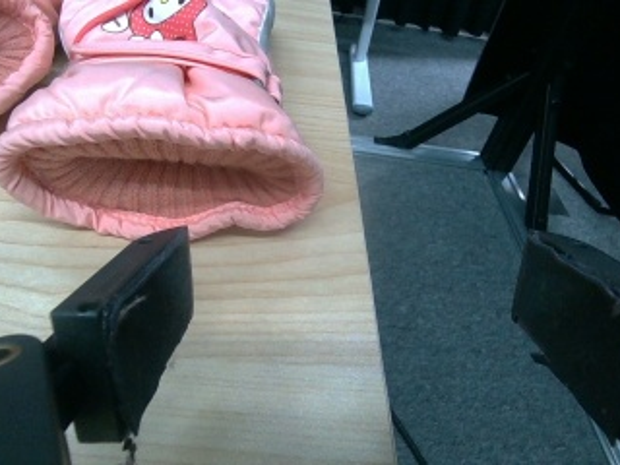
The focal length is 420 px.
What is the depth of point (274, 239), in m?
0.161
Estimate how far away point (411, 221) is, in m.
1.077
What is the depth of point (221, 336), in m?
0.130
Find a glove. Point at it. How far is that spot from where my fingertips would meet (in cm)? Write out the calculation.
Where the fingertips would meet: pixel (344, 256), depth: about 11.2 cm
Glove: pixel (154, 146), depth: about 12.2 cm
Ahead = object depth - fingertip depth = 12.2 - 11.2 = 1.0 cm
Right of the fingertips: about -5.4 cm
Down from the fingertips: about -3.1 cm
Total distance = sqrt(ahead^2 + right^2 + down^2) = sqrt(1.0^2 + (-5.4)^2 + (-3.1)^2) = 6.3 cm
